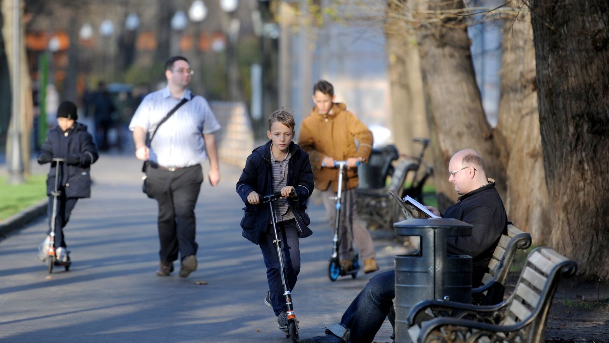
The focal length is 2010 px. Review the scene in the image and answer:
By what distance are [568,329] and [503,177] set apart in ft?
30.6

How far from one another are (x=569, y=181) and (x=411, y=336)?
7300mm

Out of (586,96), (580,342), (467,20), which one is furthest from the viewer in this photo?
(467,20)

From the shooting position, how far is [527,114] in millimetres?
21985

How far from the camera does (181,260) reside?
19439 millimetres

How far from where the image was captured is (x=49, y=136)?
20215 mm

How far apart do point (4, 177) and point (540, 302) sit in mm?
33114

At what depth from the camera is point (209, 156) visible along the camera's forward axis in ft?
65.6

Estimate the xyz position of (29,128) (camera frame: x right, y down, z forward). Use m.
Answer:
(-5.75, -0.89, 41.99)

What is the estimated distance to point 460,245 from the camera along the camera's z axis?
11760mm

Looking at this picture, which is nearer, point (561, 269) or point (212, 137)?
point (561, 269)

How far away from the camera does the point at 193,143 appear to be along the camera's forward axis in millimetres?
19592

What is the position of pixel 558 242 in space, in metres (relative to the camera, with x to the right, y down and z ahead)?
(2.22, 0.62, 17.63)

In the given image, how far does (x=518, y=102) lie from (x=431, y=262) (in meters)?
12.2

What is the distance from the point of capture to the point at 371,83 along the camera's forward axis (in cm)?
4587

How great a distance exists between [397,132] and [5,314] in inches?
1022

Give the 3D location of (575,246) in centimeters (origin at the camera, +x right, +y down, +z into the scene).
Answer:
(233, 64, 1725)

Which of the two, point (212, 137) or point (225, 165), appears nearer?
point (212, 137)

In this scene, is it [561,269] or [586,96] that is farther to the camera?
[586,96]

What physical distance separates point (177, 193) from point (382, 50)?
26.5 m

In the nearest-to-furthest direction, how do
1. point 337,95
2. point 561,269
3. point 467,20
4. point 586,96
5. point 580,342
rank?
point 561,269 < point 580,342 < point 586,96 < point 467,20 < point 337,95

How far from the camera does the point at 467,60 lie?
24.2m

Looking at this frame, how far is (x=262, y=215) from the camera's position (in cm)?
1433
